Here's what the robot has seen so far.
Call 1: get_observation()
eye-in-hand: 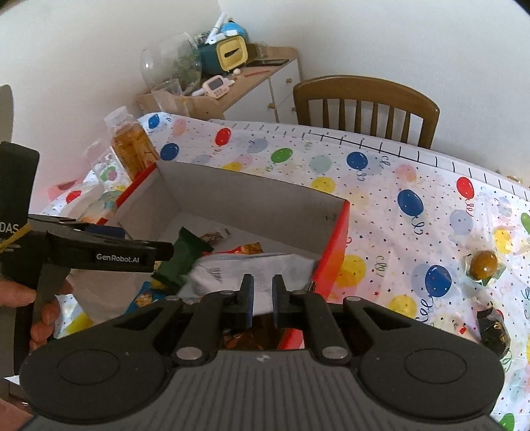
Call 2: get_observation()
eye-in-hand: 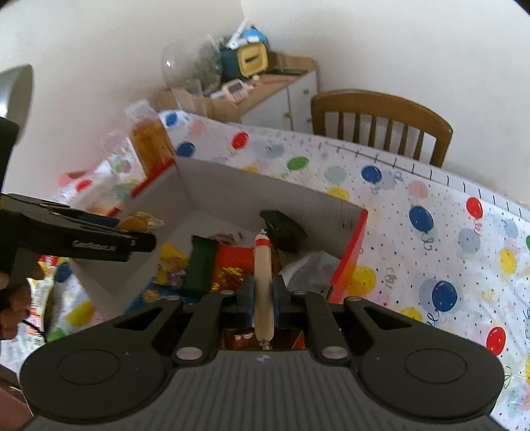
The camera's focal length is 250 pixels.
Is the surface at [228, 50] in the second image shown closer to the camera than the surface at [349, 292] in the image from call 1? no
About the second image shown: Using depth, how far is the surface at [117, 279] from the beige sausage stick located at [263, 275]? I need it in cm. 27.8 cm
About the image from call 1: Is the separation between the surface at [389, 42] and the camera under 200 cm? yes
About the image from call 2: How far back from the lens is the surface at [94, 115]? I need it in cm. 56.2 cm
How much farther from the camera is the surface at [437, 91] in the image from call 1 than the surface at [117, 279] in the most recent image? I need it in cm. 41.2 cm
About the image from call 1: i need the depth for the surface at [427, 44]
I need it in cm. 60.0 cm
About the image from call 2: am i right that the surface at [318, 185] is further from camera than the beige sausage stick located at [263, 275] yes
